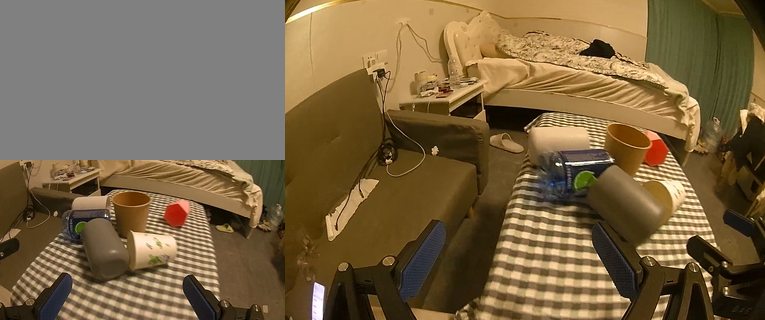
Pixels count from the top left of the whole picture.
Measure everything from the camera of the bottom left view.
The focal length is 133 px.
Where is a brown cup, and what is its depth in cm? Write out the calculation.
Location: (131, 212)
Opposite edges: (115, 216), (148, 210)
Apparent span = √((148 − 115)² + (216 − 210)²) = 34 px
Real span ≈ 7.2 cm
Distance from the camera = focal length × real span ÷ apparent span = 133 × 7.2 ÷ 34 = 28.2 cm
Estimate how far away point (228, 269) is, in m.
0.812
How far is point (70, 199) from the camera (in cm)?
70.2
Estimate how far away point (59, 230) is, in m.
0.678
